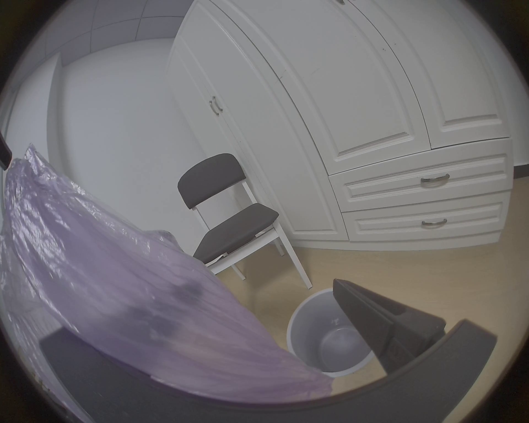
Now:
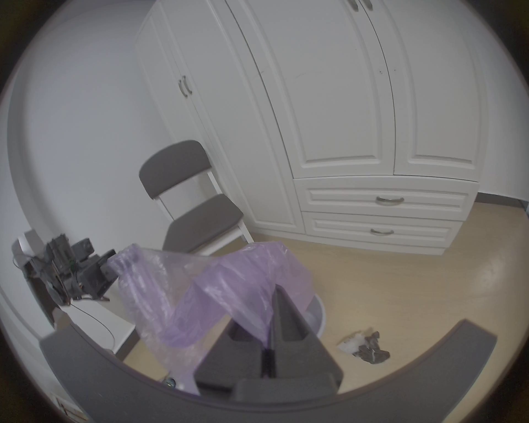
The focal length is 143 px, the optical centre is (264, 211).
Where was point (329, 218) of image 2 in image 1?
[373, 216]
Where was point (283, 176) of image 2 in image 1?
[317, 175]
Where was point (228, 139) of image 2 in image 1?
[259, 147]
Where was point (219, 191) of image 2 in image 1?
[254, 201]
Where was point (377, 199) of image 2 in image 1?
[421, 181]
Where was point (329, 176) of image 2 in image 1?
[365, 165]
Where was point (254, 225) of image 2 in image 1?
[292, 236]
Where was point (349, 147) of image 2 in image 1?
[379, 129]
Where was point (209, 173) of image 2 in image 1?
[244, 183]
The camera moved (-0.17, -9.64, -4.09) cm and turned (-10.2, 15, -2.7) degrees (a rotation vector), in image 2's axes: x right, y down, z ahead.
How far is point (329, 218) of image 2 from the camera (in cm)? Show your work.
In image 1: (373, 216)
Lens distortion: too large to triangulate
Estimated depth ~ 65.8 cm
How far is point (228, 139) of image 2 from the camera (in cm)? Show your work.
In image 1: (259, 147)
Lens distortion: too large to triangulate
Estimated depth ~ 63.8 cm
